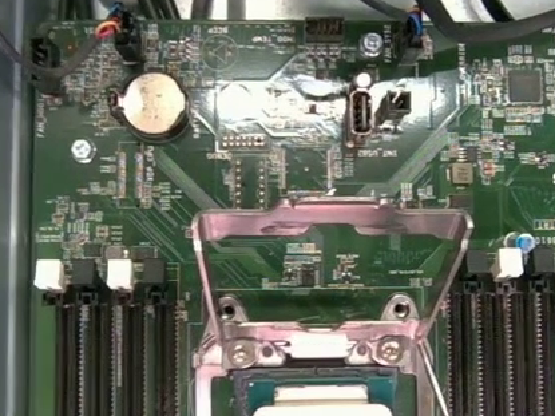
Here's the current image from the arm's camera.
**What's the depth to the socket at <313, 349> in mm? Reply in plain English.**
Measured from the camera, the socket at <313, 349> is 163mm away.

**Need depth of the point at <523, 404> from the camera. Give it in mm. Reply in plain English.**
The estimated depth of the point at <523, 404> from the camera is 162mm.

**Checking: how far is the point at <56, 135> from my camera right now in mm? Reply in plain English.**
The estimated depth of the point at <56, 135> from the camera is 177mm.

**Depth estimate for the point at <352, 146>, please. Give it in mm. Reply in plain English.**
Along the camera's viewing axis, the point at <352, 146> is 177mm out.

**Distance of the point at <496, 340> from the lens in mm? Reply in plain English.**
Along the camera's viewing axis, the point at <496, 340> is 165mm out.

